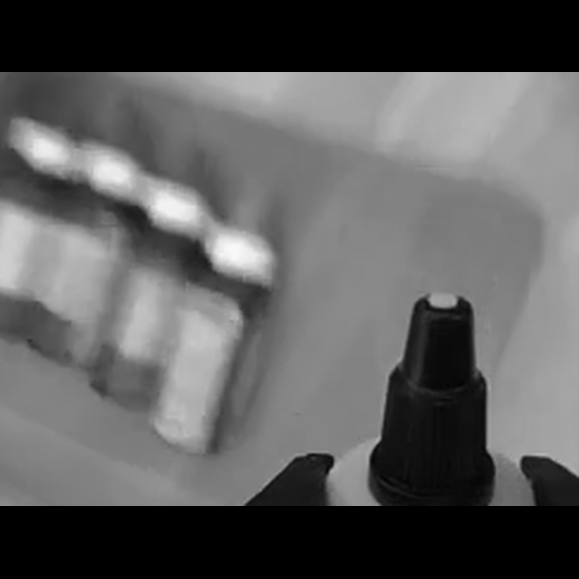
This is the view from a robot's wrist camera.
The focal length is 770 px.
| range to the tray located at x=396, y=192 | 0.343 m |
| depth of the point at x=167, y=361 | 0.345 m |
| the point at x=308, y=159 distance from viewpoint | 0.356 m |
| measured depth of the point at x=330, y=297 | 0.352 m |
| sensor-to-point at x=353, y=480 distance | 0.090 m |
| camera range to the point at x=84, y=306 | 0.359 m |
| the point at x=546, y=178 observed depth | 0.325 m |
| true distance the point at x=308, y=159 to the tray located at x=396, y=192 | 0.044 m |
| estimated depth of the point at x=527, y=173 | 0.327 m |
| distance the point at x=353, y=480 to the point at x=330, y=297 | 0.263 m |
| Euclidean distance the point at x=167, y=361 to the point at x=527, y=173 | 0.176 m |
